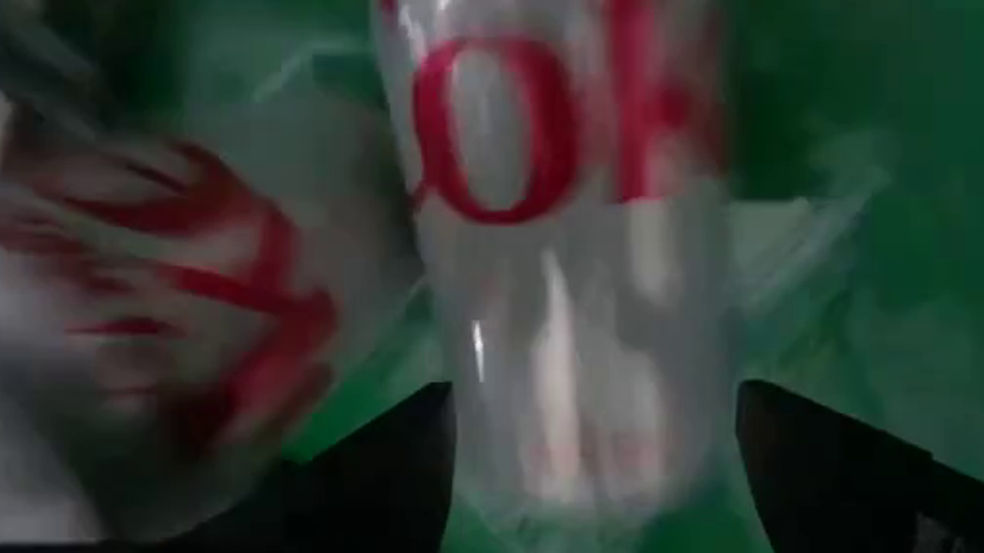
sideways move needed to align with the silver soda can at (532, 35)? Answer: left 10 mm
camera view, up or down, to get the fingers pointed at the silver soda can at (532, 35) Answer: up
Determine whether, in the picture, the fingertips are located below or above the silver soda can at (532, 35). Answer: below
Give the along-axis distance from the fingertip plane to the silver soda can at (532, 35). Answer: 16 mm
